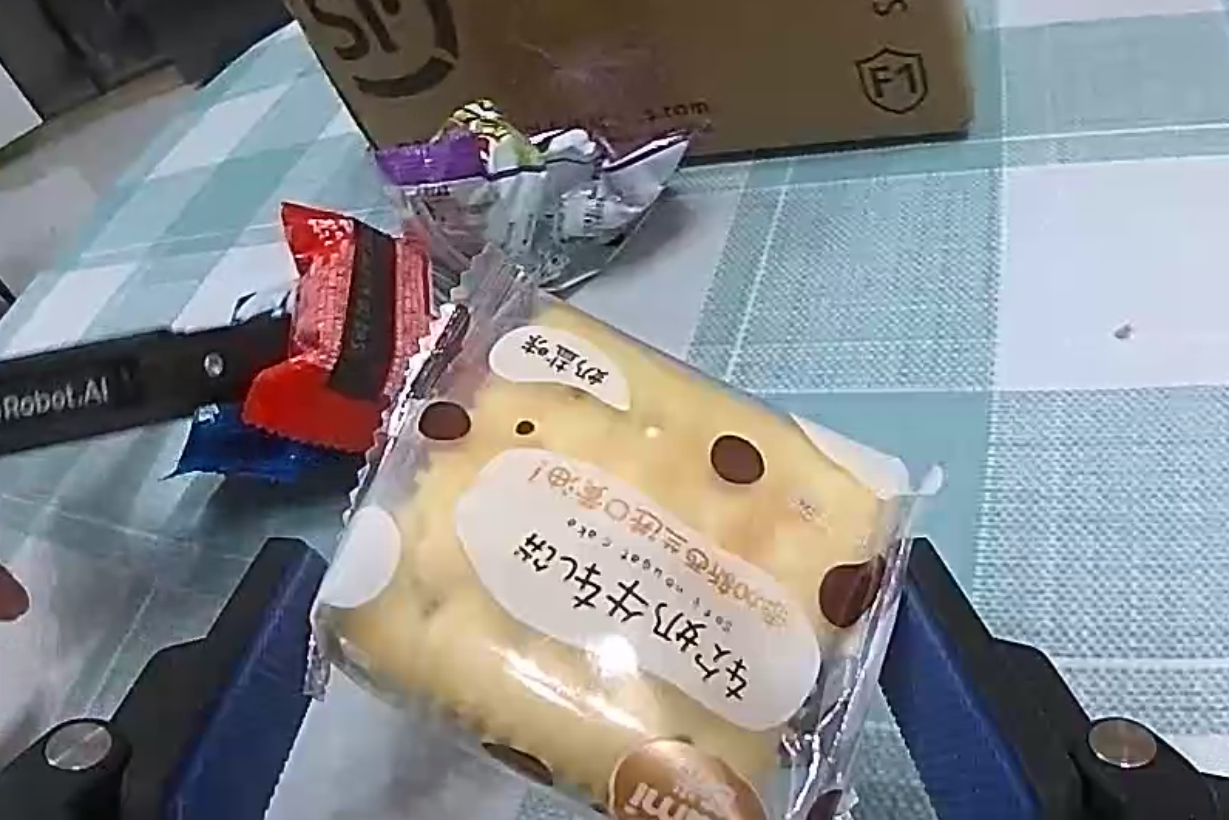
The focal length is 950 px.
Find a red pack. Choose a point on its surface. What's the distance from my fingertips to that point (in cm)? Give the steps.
Where the fingertips would meet: pixel (603, 584), depth: about 12.9 cm
Red pack: pixel (360, 320), depth: about 23.3 cm
Forward = object depth - fingertip depth = 23.3 - 12.9 = 10.4 cm
Right of the fingertips: about -6.0 cm
Down from the fingertips: about -3.7 cm
Straight-line distance = sqrt(forward^2 + right^2 + down^2) = sqrt(10.4^2 + (-6.0)^2 + (-3.7)^2) = 12.6 cm
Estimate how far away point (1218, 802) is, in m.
0.067
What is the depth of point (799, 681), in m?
0.108
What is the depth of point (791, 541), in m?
0.119
